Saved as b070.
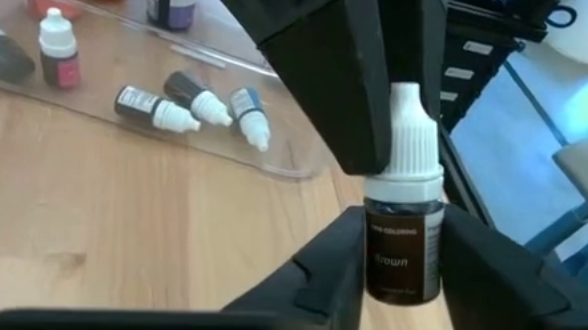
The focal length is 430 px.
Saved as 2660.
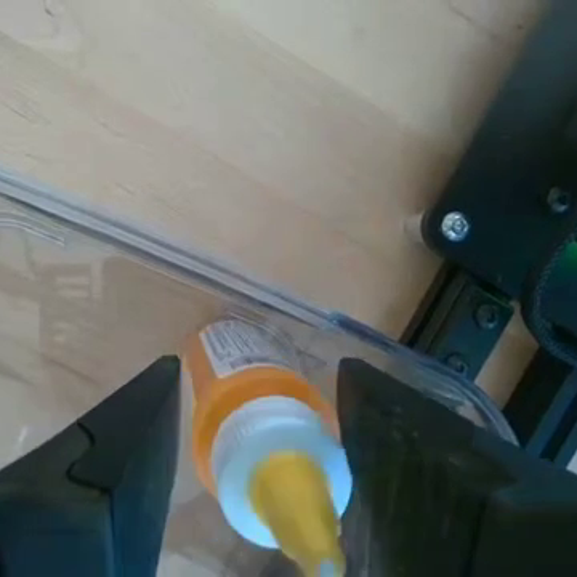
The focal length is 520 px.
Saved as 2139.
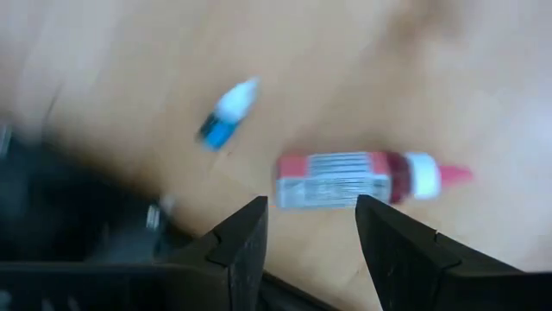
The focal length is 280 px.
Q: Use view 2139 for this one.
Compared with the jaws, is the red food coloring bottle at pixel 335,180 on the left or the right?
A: right
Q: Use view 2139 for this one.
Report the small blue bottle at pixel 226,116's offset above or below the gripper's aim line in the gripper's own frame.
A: 20 millimetres up
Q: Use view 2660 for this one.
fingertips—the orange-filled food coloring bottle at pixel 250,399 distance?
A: 7 millimetres
